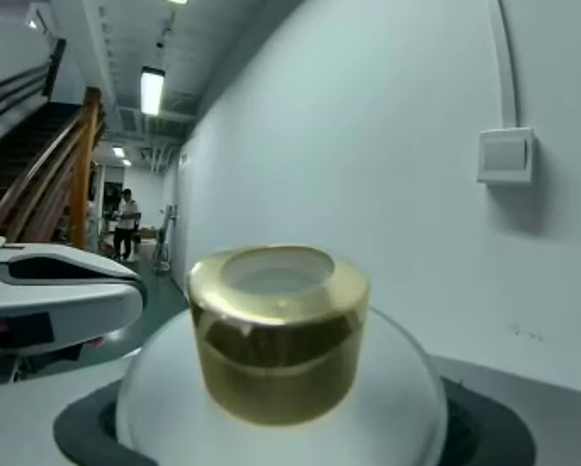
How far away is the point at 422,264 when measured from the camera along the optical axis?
48.7 centimetres

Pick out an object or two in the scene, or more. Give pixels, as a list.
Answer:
- bottle [279, 424]

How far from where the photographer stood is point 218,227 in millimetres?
1835

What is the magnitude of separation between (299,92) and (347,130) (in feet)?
1.21

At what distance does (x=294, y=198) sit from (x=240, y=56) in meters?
1.46

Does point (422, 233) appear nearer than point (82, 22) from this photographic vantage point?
Yes

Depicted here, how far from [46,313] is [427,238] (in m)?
0.55

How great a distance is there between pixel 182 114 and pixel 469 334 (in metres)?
3.77

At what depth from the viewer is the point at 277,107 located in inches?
43.24

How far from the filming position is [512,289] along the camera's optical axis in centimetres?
33.4

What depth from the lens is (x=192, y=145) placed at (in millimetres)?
3057

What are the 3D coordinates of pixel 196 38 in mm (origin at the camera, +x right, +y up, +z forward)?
(-786, 1645, 1776)

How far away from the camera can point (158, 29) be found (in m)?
1.62

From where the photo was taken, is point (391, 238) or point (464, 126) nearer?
point (464, 126)

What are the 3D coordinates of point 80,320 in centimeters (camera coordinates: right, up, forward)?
(-10.3, -4.4, 10.2)

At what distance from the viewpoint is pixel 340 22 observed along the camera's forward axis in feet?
2.35

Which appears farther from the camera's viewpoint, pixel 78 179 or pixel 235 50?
pixel 78 179

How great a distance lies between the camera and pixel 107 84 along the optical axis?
2.28m
